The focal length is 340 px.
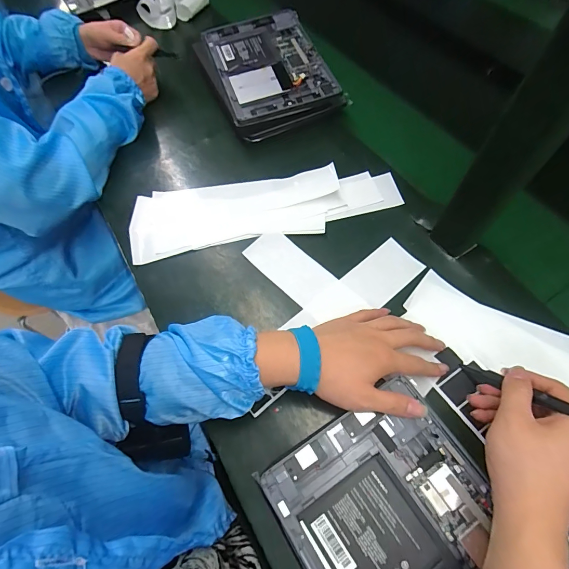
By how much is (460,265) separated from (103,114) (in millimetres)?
563

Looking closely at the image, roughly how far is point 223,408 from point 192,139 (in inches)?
17.41

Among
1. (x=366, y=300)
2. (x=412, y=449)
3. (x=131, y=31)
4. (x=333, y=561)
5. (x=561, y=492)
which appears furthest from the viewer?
(x=131, y=31)

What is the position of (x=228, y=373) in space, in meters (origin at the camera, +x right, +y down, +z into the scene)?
(-0.048, 0.077, 0.293)

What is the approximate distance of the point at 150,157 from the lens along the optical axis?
1.836ft

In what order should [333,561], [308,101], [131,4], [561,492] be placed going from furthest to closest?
[131,4]
[308,101]
[333,561]
[561,492]

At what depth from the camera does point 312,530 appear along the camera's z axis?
28.5 centimetres

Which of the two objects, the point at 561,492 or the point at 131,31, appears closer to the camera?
the point at 561,492

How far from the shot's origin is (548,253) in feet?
1.43

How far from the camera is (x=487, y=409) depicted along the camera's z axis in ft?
1.04

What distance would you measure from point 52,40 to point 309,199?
24.16 inches

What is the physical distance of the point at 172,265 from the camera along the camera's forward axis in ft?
1.48

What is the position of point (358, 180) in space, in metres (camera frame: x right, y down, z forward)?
(0.106, -0.149, 0.495)

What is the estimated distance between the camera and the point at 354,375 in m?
0.31

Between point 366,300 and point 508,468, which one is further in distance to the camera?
point 366,300

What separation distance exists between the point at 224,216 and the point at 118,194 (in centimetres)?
17.7

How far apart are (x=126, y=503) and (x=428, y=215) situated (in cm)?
43.7

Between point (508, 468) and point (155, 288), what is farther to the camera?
point (155, 288)

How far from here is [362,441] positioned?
1.034 ft

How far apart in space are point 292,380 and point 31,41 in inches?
32.34

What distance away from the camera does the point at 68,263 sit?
68.4 centimetres

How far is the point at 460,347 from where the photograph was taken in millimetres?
387

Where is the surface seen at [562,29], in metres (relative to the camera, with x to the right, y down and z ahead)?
(0.186, -0.171, 0.233)
